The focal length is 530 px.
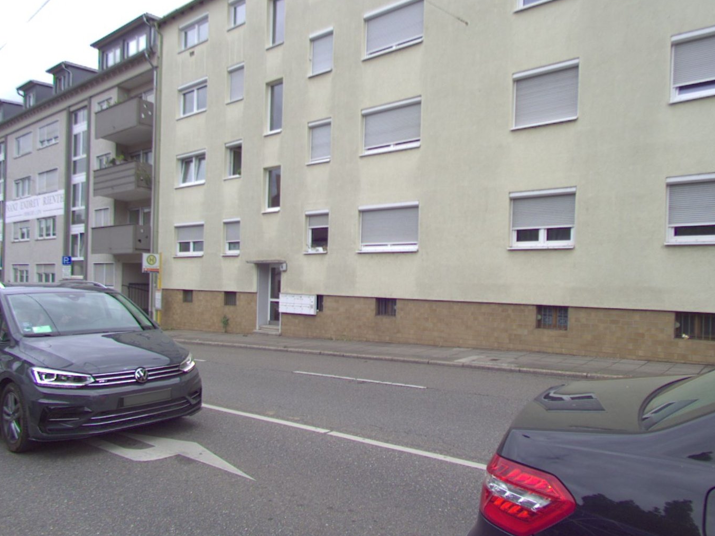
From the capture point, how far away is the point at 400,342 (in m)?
15.1

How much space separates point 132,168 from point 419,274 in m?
15.3

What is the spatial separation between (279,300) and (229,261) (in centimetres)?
241

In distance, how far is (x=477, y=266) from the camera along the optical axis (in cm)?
1366

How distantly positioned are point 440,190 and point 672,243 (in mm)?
5770

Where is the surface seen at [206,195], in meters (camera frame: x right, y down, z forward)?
(-6.08, -2.84, 21.44)

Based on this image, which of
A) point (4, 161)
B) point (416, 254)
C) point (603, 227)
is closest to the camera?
point (603, 227)

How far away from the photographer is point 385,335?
1552 centimetres

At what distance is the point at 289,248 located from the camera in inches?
716

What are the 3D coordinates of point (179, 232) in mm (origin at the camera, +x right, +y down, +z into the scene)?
(-7660, -1485, 22850)

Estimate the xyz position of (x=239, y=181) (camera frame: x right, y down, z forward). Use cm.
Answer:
(-448, -319, 2014)

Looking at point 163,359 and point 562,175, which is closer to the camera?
point 163,359

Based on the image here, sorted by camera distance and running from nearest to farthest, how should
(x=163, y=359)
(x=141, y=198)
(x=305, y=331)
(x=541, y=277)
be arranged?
1. (x=163, y=359)
2. (x=541, y=277)
3. (x=305, y=331)
4. (x=141, y=198)

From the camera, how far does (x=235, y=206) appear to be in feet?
66.3

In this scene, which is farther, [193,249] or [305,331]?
[193,249]

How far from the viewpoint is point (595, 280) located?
11807 mm

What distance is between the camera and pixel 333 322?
1688 centimetres

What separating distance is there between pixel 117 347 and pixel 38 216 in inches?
1286

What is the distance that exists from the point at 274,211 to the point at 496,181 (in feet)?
28.1

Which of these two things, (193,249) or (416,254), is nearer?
(416,254)

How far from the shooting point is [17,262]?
3481 cm

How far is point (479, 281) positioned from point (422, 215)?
2.52 m

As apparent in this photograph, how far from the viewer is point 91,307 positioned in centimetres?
713
